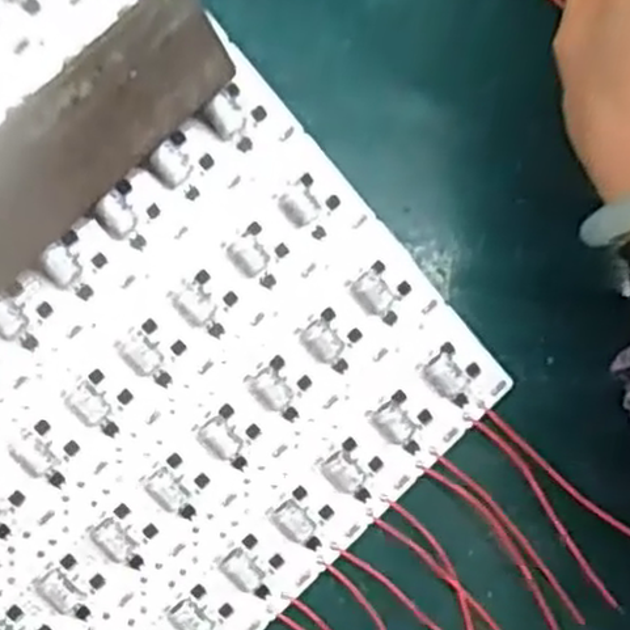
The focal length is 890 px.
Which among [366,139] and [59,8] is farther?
[366,139]

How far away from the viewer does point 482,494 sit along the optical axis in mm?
338

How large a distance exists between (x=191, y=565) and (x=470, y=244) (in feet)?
0.516

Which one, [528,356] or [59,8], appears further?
[528,356]

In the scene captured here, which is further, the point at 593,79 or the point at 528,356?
the point at 528,356

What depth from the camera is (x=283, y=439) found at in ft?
1.048

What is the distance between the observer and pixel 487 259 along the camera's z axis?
13.96 inches

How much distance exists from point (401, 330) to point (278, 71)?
0.101 meters

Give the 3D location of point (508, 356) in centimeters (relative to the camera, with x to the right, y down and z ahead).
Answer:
(7.2, 1.8, 35.3)

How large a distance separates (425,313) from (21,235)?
0.147 meters

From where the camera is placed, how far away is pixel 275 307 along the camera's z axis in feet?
1.064

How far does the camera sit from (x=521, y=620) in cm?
33.9

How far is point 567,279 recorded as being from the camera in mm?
359

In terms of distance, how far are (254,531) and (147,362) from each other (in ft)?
0.235

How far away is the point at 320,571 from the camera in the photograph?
0.316 metres

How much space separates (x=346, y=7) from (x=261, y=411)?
147mm

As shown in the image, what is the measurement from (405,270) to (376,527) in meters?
0.094

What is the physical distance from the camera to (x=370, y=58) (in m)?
0.349

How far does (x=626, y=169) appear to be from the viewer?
313mm

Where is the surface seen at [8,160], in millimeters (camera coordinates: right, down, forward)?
(-94, -47, 276)

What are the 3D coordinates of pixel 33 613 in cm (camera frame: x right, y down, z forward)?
(-9.6, 10.1, 28.4)
